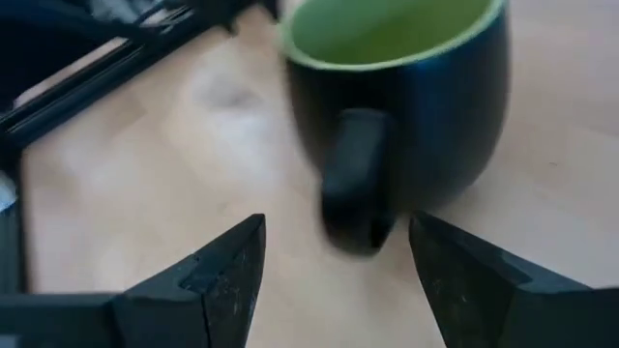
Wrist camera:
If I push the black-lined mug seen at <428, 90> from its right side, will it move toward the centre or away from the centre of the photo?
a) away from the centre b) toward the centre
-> b
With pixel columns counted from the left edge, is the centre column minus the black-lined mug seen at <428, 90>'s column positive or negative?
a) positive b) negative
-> b
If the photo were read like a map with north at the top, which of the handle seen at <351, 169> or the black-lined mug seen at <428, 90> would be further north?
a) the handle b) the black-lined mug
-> b
